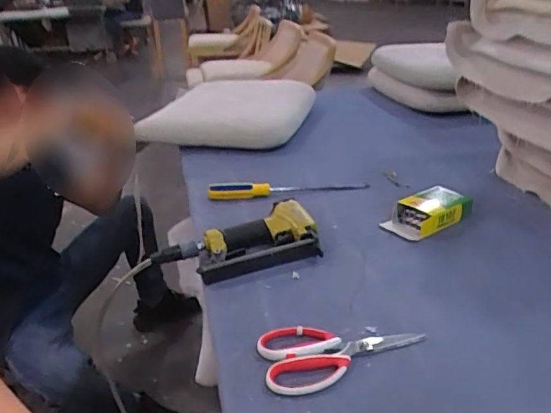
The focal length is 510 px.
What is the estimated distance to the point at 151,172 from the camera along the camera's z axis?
1480mm

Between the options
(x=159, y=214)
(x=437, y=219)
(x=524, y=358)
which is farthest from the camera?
(x=159, y=214)

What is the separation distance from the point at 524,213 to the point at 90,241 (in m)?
1.325

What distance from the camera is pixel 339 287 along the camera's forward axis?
71.8 cm

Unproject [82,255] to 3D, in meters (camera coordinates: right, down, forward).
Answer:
(-0.651, 0.166, 1.707)

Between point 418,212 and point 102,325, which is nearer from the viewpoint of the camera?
point 418,212

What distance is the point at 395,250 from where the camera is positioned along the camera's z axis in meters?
0.781

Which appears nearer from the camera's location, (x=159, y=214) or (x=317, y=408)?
(x=317, y=408)

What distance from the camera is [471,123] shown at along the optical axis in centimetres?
135.5

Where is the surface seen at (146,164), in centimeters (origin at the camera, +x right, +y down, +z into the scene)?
(-37.7, -12.2, 147.3)

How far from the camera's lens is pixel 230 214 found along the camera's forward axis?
0.963 metres

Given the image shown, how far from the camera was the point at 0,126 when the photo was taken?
138.8 cm

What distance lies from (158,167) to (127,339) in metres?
0.773

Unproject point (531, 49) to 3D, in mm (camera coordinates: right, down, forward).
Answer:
(438, -268, 862)

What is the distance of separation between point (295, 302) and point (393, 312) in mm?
131

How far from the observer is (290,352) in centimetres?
58.0

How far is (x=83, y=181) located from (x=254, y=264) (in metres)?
1.040

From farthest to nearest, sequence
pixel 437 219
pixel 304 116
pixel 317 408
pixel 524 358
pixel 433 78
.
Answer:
pixel 433 78 > pixel 304 116 > pixel 437 219 > pixel 524 358 > pixel 317 408

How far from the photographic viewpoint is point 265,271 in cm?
74.0

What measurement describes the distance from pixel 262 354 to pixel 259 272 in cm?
17.4

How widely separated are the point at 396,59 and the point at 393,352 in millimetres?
1241

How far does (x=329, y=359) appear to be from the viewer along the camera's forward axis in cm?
57.0

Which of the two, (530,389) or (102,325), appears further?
(102,325)
